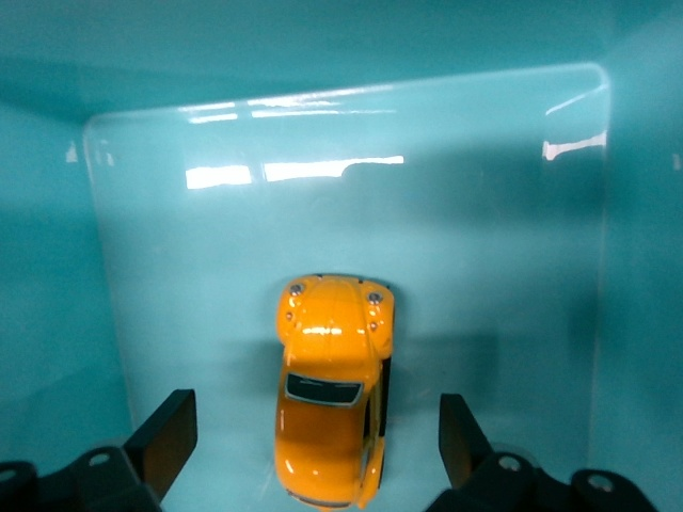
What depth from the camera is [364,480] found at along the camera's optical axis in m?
0.162

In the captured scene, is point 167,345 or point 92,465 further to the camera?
point 167,345

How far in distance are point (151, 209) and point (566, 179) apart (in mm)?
177

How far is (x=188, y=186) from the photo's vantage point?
0.184m

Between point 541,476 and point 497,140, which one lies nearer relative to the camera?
point 541,476

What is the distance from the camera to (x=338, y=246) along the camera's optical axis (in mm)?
180

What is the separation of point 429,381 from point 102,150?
0.594ft

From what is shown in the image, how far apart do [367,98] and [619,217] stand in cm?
10.4

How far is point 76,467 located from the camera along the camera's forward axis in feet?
0.337

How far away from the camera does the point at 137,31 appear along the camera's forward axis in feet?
0.356

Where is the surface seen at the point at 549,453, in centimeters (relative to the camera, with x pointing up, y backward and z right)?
(-8.5, -18.1, 9.0)

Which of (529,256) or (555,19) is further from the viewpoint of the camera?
(529,256)

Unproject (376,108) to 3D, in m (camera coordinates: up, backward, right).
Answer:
(0.061, -0.165, 0.013)

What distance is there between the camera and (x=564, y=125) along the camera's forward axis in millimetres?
154

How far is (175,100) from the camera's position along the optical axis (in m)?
0.170

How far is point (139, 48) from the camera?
0.391 ft

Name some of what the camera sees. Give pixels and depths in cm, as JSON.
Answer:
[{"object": "yellow beetle car", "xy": [333, 400], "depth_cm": 15.4}, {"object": "teal bin", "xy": [491, 236], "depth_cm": 16.8}]

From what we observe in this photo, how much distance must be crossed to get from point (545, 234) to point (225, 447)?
7.16 inches
